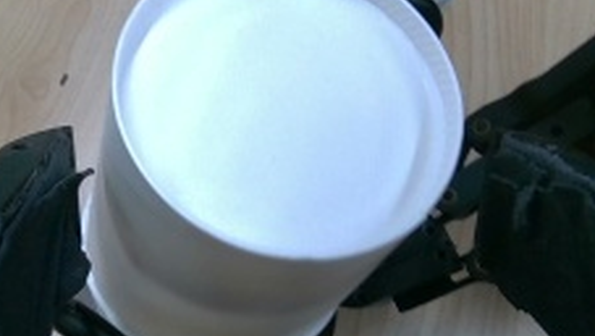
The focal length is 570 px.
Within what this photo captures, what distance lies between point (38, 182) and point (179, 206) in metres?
0.024

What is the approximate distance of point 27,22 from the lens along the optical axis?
10.35 inches

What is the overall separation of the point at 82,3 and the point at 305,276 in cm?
22.7

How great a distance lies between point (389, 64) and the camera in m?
0.116

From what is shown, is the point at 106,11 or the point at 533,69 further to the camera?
the point at 533,69

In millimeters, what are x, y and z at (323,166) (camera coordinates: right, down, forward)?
(4, 0, 105)

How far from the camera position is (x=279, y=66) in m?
0.110

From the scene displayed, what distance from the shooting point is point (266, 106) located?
10.7 cm

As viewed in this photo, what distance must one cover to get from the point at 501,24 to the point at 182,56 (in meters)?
0.267

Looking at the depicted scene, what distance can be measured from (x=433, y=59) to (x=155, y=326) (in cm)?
9.0

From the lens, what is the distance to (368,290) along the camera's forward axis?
7.01 inches

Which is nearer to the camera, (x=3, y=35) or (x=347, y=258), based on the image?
(x=347, y=258)

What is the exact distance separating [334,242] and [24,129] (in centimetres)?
19.3

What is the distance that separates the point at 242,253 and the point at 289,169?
1.8cm

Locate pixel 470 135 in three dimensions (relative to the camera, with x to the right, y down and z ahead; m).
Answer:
(0.051, -0.010, 0.177)

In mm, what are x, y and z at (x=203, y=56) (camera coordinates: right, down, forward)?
(-18, -21, 107)

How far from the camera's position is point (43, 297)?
0.258 ft

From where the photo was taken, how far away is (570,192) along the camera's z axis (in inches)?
3.12

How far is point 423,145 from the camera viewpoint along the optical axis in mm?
111

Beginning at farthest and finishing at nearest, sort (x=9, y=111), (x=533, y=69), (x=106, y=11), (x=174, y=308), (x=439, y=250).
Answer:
(x=533, y=69) > (x=106, y=11) > (x=9, y=111) > (x=439, y=250) > (x=174, y=308)

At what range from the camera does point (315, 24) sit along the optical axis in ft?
0.378

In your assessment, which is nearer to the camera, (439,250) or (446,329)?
(439,250)

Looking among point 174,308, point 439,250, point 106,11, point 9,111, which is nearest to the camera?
point 174,308
